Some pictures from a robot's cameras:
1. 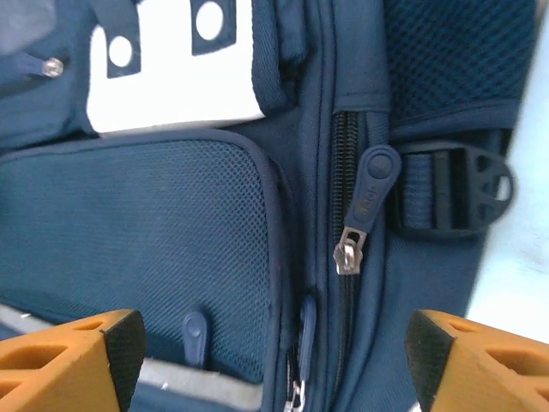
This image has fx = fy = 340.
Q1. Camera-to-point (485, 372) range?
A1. 6.2 cm.

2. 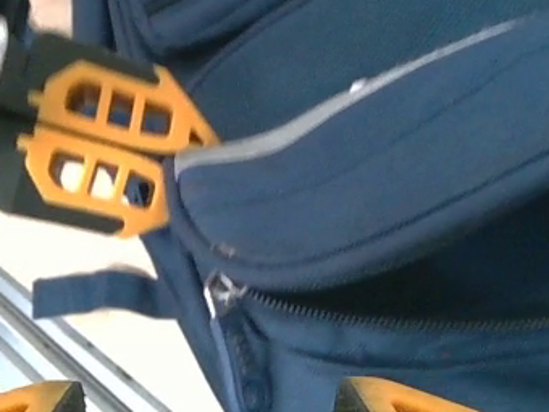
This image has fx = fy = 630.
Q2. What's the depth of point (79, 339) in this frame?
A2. 37.9 cm.

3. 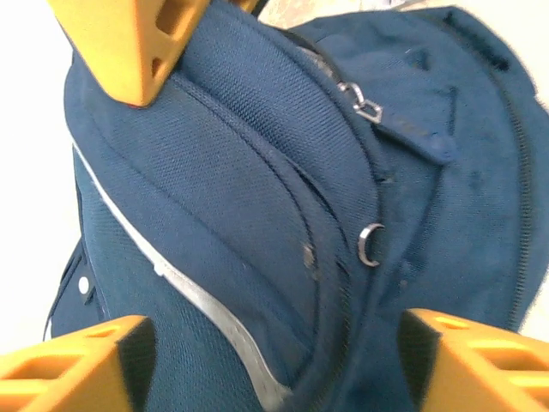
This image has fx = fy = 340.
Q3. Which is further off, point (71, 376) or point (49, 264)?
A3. Point (49, 264).

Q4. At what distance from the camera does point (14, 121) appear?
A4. 52.6 cm.

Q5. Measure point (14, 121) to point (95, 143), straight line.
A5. 56.8 cm.

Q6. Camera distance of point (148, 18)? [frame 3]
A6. 7.6 cm.

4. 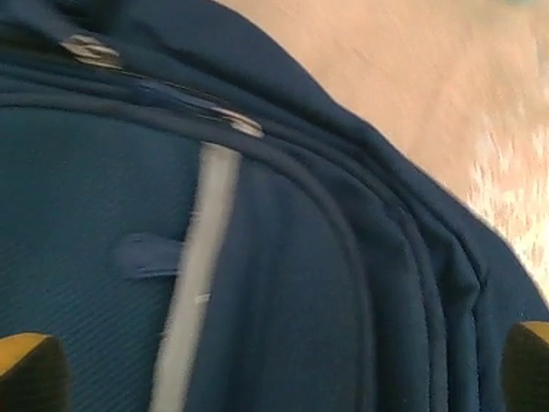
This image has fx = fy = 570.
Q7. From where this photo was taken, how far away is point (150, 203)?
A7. 17.2 cm.

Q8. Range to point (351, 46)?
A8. 23.3 cm.

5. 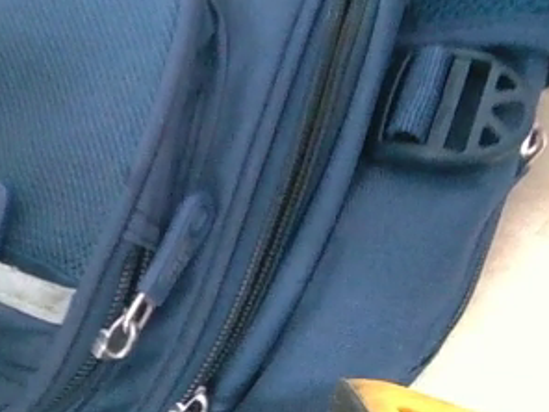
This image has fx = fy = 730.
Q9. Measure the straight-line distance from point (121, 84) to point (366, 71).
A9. 5.8 cm.

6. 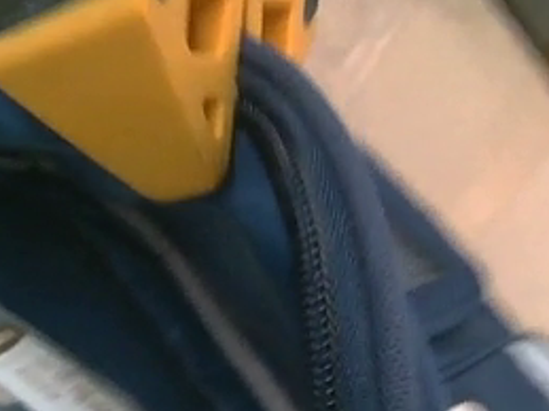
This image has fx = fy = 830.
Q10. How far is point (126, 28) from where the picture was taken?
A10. 10.7 cm.

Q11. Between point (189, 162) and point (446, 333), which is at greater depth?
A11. Point (446, 333).

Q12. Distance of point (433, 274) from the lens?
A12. 35.9 cm.

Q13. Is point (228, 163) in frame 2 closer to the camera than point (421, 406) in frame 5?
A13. Nope.

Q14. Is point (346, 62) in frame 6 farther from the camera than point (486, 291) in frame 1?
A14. Yep.

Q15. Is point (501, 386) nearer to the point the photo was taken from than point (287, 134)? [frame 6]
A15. Nope.

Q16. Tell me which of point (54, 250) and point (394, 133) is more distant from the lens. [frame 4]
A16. Point (394, 133).

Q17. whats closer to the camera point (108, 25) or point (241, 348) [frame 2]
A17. Point (241, 348).

